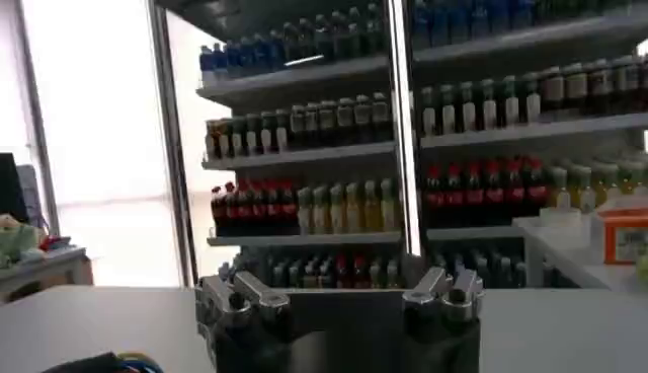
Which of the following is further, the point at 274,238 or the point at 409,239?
the point at 274,238

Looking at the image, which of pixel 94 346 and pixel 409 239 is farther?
pixel 409 239

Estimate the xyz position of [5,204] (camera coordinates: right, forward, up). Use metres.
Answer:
(-1.321, 1.362, -0.046)

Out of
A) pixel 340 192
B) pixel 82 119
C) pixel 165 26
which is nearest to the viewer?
pixel 340 192

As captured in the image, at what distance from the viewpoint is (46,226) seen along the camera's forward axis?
272.9 cm

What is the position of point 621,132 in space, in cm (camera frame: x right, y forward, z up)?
(125.3, 141.6, 25.9)

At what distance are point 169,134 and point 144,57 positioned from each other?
58.2 cm

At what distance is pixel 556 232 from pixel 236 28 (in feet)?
5.494

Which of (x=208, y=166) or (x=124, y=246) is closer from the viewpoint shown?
(x=208, y=166)

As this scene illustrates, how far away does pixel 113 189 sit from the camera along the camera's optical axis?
8.339 ft

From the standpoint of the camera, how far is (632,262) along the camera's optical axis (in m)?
0.626

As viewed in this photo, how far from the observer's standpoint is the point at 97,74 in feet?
8.064

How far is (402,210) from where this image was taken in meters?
1.218

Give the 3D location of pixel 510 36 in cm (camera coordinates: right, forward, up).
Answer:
(66.1, 119.9, 56.2)

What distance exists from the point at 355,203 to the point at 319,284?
15.06 inches

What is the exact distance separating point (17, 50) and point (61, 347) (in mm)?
3105

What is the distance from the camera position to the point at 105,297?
724mm

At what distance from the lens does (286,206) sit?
4.830ft

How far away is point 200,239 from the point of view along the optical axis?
2363mm

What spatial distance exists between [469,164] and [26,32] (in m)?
3.338

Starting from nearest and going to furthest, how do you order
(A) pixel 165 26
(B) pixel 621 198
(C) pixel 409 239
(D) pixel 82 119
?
(B) pixel 621 198 < (C) pixel 409 239 < (A) pixel 165 26 < (D) pixel 82 119

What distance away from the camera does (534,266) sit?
1.050 meters

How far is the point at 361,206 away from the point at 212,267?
1.441 metres
